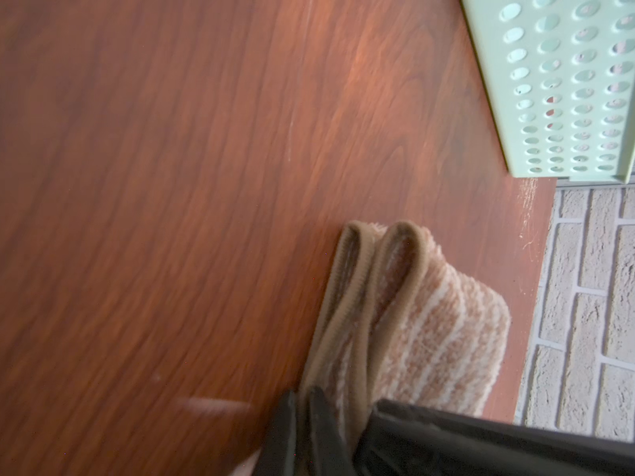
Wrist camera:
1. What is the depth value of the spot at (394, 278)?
approximately 10.1cm
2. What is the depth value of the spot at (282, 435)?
approximately 6.8cm
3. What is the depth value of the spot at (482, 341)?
approximately 11.7cm
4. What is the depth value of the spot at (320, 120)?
approximately 9.3cm
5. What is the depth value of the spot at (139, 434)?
approximately 6.0cm
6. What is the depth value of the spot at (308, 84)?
approximately 8.8cm
